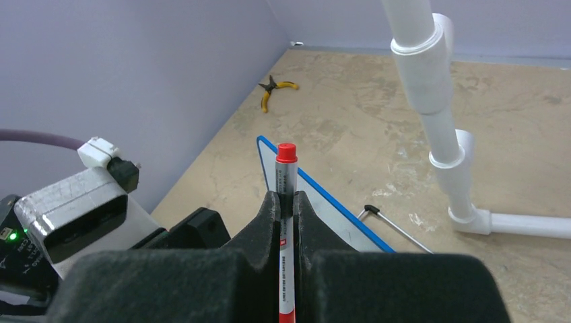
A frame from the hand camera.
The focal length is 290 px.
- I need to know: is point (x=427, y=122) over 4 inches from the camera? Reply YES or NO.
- YES.
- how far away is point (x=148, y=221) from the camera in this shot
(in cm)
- 20 centimeters.
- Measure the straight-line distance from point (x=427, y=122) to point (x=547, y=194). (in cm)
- 28 centimeters.
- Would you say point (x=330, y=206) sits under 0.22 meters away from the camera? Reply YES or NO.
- NO.
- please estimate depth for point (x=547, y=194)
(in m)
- 0.39 meters.
